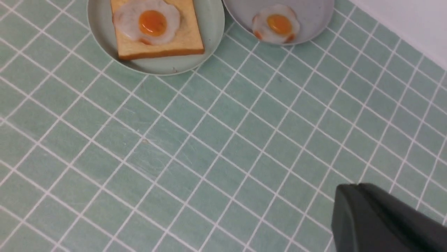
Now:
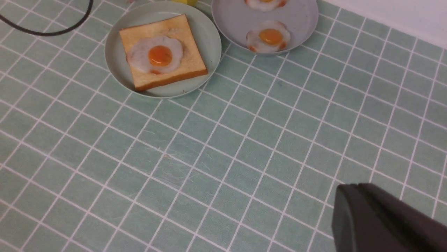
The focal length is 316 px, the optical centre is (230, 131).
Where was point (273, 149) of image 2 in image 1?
[262, 151]
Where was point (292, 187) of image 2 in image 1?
[275, 194]
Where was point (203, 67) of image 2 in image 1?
[200, 45]
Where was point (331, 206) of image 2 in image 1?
[310, 219]
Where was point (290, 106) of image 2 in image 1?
[286, 106]
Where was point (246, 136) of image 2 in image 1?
[235, 132]
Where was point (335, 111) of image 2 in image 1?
[330, 118]
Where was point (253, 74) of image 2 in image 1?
[253, 63]
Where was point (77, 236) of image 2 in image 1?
[32, 218]
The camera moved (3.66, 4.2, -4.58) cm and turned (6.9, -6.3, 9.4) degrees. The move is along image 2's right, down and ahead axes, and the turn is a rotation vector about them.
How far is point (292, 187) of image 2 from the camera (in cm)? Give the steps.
Same point in image 1: (275, 194)
Lens distortion: small
Without the rotation = (275, 194) rotated by (-6.9, 6.3, -9.4) degrees = (327, 225)
Parallax in y = 225 − 187 = 38 px
Pixels from centre = 225 − 131 = 94 px
Depth = (focal length × move down − pixels from centre × move ahead) ÷ parallax = (316 × 4.2 − 94 × (-4.58)) ÷ 38 = (1327.2 − (-430.52)) ÷ 38 = 1757.72 ÷ 38 = 46.3 cm
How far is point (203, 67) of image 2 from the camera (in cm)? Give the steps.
Same point in image 1: (200, 45)
Lens distortion: small
Without the rotation = (200, 45) rotated by (-6.9, 6.3, -9.4) degrees = (225, 88)
Parallax in x = 225 − 203 = 22 px
Pixels from centre = 225 − 230 = -5 px
Depth = (focal length × move right − pixels from centre × move ahead) ÷ parallax = (316 × 3.66 − (-5) × (-4.58)) ÷ 22 = (1156.56 − 22.9) ÷ 22 = 1133.66 ÷ 22 = 51.5 cm
